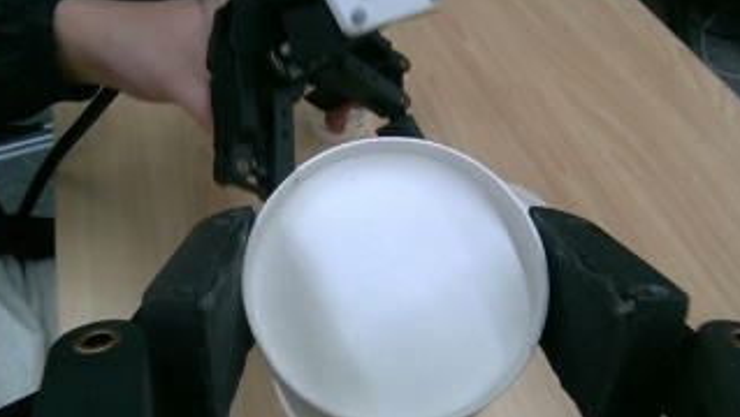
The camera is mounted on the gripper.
the surface at (590, 110) distance from viewpoint (cm) = 46
the surface at (247, 304) distance from viewpoint (cm) = 8
3D distance between the surface at (15, 33) and the surface at (91, 174) (cm) = 18
straight-line distance the surface at (249, 45) to the surface at (548, 8) (cm) = 42
the surface at (548, 8) depth estimate (cm) = 54
camera depth of the surface at (91, 174) (cm) = 42
distance the surface at (247, 304) to the surface at (590, 110) (cm) = 45
